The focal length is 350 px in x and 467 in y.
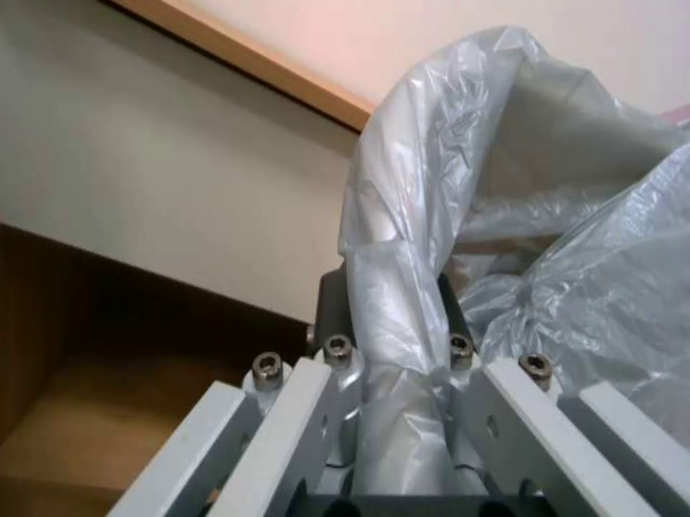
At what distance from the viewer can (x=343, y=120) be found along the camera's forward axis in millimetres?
264

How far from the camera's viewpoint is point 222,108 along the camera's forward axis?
0.261 metres

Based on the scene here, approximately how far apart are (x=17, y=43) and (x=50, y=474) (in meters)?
0.327

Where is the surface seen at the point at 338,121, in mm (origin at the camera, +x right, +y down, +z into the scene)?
(-5, -81, 278)

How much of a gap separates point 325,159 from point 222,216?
91 millimetres

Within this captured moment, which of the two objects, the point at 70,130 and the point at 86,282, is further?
the point at 86,282

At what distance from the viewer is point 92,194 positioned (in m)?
0.263

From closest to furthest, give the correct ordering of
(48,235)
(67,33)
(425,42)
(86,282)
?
(67,33) → (48,235) → (86,282) → (425,42)

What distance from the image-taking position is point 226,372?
570mm

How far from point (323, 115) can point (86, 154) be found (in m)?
0.175

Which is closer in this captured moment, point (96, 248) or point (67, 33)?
point (67, 33)

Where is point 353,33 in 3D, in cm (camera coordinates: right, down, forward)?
(1.4, -27.2, 56.8)

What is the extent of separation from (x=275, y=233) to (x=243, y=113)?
7.7 cm

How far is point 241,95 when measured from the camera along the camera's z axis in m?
0.261

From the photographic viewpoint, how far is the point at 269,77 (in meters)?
0.246

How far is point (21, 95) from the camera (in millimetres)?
237

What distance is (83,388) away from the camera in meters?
0.449

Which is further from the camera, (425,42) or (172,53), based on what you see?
(425,42)

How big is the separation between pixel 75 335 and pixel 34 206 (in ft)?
0.917

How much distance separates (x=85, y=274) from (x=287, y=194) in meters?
0.351

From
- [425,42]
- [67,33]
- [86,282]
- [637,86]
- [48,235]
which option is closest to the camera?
[67,33]

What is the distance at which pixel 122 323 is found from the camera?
0.552m

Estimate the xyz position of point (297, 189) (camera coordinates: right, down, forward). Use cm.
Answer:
(-4.0, -4.3, 29.2)
